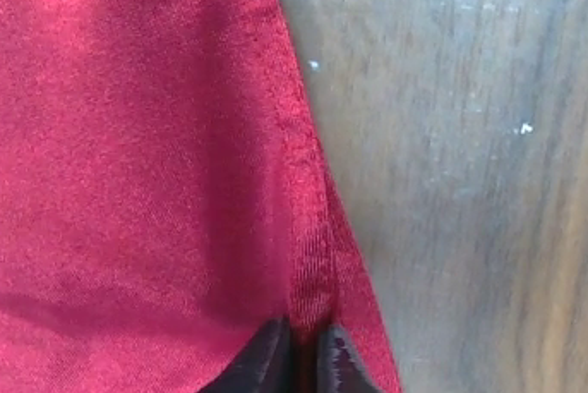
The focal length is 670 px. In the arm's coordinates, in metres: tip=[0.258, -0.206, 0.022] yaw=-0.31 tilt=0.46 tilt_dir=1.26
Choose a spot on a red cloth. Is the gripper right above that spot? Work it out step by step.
Red cloth: at (59, 187)
Going straight down, the gripper lands at: (305, 335)
Gap right in the image ~ -0.051 m
Gap up in the image ~ 0.033 m
Image right, in the arm's axes = (cos(yaw), sin(yaw)) = (cos(-0.31), sin(-0.31)) = (0.952, -0.305)
Image up, in the arm's axes = (-sin(yaw), cos(yaw)) = (0.305, 0.952)
Move = gap right * image right + gap up * image up = -0.051 * (0.952, -0.305) + 0.033 * (0.305, 0.952) = (-0.038, 0.047) m
Goal = tip + move = (0.258, -0.206) + (-0.038, 0.047) = (0.220, -0.159) m
Length of the move = sqrt((-0.038)**2 + 0.047**2) = 0.060 m
Lined up (within 0.02 m)? 0.060 >= 0.02, so no
